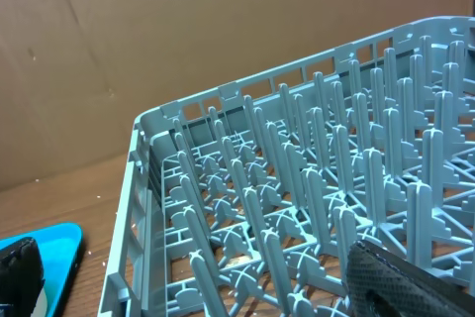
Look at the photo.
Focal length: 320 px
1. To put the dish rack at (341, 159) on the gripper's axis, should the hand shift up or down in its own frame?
To aim directly at the dish rack at (341, 159), the end effector must shift, in its own frame, down.
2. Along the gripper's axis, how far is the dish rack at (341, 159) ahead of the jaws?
Still 213 millimetres.
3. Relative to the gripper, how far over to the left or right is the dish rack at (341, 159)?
Roughly 148 millimetres to the right for the dish rack at (341, 159).
